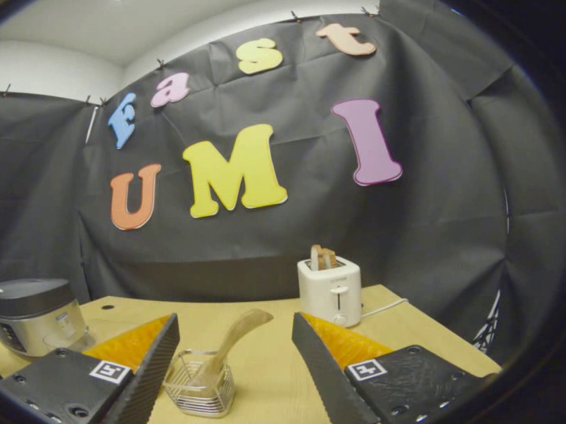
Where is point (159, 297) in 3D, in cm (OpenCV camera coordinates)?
(-48.4, 39.0, 77.3)

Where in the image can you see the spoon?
(234, 335)

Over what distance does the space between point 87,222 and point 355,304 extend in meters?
1.300

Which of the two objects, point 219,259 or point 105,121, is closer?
point 219,259

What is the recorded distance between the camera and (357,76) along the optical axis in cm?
64.7

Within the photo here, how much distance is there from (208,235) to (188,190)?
20.4cm

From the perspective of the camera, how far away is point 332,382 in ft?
0.238

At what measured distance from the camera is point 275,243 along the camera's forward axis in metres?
0.682

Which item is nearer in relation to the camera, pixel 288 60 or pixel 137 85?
pixel 288 60

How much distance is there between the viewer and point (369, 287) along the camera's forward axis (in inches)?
26.25

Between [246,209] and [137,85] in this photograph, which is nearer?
[246,209]

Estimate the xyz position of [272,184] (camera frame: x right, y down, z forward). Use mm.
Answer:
(-28, -95, 697)

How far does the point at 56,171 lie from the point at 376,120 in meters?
1.597

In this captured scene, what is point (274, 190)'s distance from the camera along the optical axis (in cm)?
69.4

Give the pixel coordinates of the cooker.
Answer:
[29, 313]

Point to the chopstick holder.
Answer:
(199, 383)

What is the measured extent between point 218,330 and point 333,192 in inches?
20.81

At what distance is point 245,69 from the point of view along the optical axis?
78.4cm

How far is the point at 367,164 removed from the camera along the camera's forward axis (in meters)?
0.633

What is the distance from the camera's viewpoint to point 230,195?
2.394 feet

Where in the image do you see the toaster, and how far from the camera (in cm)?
(329, 289), 44.4 cm
